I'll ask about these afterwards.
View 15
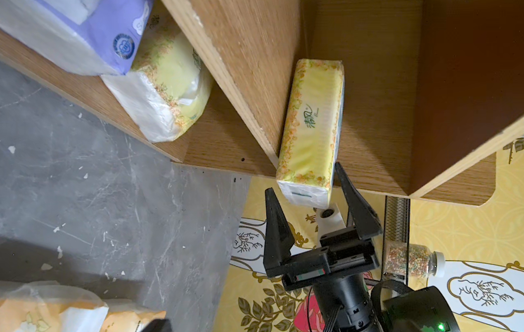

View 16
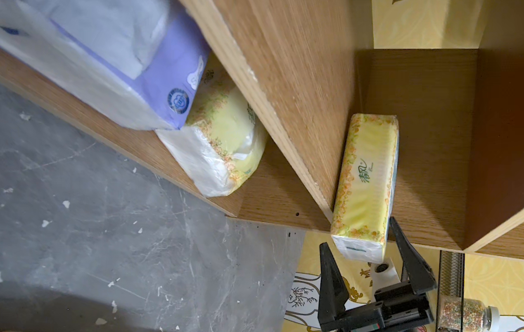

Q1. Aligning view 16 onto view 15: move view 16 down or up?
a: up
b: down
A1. a: up

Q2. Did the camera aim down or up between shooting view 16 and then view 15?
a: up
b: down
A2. b: down

